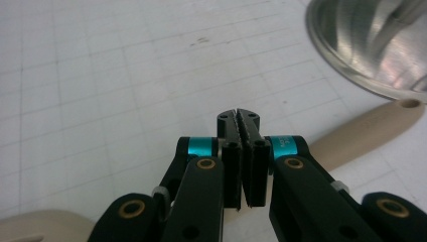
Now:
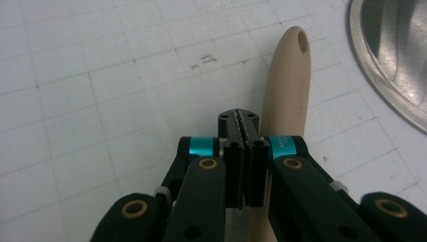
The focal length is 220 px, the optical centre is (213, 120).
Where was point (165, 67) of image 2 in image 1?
[172, 44]
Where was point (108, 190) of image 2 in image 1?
[131, 112]
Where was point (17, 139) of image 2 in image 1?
[75, 82]
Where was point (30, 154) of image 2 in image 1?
[83, 91]
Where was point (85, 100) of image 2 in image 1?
[118, 62]
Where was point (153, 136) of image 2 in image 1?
[162, 83]
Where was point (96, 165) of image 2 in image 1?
[124, 99]
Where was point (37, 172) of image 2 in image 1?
[87, 101]
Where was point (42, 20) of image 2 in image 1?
[94, 17]
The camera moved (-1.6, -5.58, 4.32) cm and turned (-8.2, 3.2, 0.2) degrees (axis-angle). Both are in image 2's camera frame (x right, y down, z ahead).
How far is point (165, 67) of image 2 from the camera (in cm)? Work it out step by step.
In image 1: (172, 44)
Lens distortion: small
Corrected for the turn = (172, 44) rotated by (8.2, -3.2, -0.2) degrees = (156, 6)
Shift in y = 6 - 67 = -61 px
Pixels from centre = 6 - 120 = -114 px
Depth = (focal length · move down - pixels from centre · move ahead) / shift = (220 · (-5.58) - (-114) · 4.32) / (-61) = (-1227.6 - (-492.48)) / (-61) = -735.12 / (-61) = 12.1 cm
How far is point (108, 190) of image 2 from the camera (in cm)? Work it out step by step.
In image 1: (131, 112)
Lens distortion: small
Corrected for the turn = (131, 112) rotated by (8.2, -3.2, -0.2) degrees = (115, 80)
Shift in y = 80 - 190 = -110 px
Pixels from centre = 80 - 120 = -40 px
Depth = (focal length · move down - pixels from centre · move ahead) / shift = (220 · (-5.58) - (-40) · 4.32) / (-110) = (-1227.6 - (-172.8)) / (-110) = -1054.8 / (-110) = 9.6 cm
